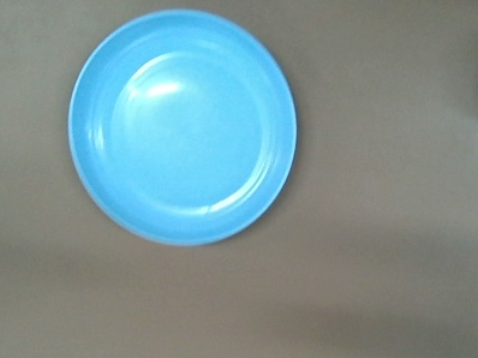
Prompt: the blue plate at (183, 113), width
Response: 20.1 centimeters

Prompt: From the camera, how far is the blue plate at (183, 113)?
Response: 41.9 centimeters

